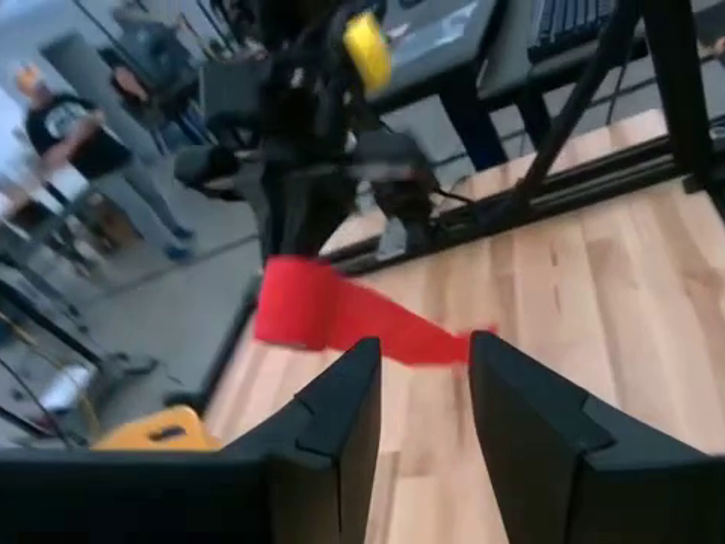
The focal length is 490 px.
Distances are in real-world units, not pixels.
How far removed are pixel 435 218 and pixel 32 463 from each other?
737 mm

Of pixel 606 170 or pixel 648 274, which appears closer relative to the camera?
pixel 648 274

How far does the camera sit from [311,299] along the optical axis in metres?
0.301

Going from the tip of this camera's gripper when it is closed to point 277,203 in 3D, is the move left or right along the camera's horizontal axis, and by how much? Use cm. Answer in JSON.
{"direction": "left", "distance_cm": 7.1}

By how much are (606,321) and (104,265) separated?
5.433 m

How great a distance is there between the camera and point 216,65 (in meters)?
0.285

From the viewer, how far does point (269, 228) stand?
32.7cm

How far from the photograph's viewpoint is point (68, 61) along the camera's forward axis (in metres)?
3.963

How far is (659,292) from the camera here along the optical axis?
1.612 ft

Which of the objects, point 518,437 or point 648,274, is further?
point 648,274

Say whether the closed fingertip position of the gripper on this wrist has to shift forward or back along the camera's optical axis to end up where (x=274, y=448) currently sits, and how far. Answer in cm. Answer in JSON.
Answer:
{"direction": "back", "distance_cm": 4.9}

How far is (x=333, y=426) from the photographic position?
0.065 m

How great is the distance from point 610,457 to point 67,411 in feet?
10.815

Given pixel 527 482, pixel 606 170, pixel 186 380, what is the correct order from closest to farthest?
pixel 527 482 < pixel 606 170 < pixel 186 380

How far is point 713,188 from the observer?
1.793 feet

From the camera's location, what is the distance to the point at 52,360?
10.716 ft

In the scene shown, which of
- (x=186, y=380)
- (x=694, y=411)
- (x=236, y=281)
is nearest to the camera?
(x=694, y=411)

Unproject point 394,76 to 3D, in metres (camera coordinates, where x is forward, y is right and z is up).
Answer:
(1.020, 0.069, 0.408)

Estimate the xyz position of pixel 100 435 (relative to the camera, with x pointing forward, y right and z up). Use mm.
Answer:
(2691, -1422, -892)

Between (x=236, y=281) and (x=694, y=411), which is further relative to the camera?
(x=236, y=281)

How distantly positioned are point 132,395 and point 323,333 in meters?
2.918

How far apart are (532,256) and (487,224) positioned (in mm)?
93

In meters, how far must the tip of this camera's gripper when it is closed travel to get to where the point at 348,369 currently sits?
0.028

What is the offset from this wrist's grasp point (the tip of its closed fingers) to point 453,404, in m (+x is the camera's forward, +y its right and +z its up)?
(0.421, 0.086, -0.125)

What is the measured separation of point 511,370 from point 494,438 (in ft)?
0.054

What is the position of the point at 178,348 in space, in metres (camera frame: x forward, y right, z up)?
(2.968, -1.096, -0.458)

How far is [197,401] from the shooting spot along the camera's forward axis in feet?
2.529
